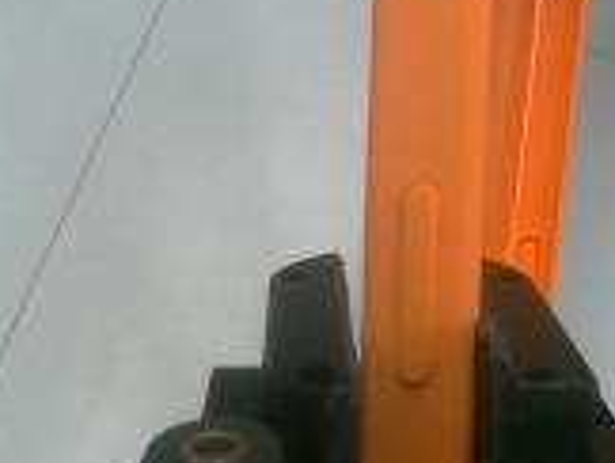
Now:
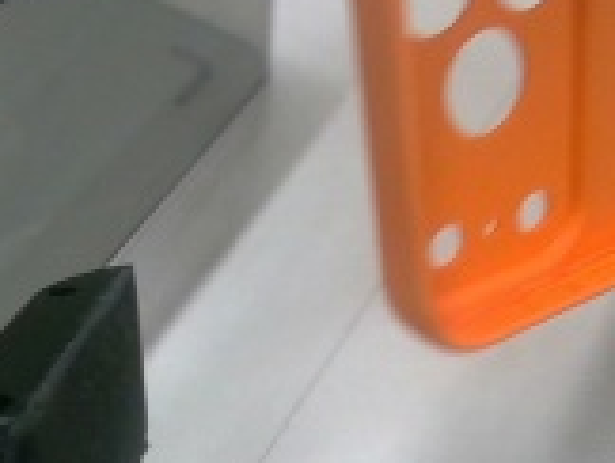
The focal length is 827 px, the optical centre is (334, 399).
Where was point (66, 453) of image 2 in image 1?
on the gripper
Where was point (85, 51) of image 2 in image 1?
out of view
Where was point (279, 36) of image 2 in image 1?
out of view
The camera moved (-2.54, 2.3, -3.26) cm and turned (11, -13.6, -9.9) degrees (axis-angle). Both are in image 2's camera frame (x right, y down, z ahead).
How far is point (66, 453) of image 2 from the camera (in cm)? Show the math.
Match in image 1: it moves with the camera, so can't triangulate
Depth ≈ 8.6 cm
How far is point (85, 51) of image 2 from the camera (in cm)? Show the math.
Match in image 1: out of view, so can't triangulate
Depth ≈ 27.9 cm
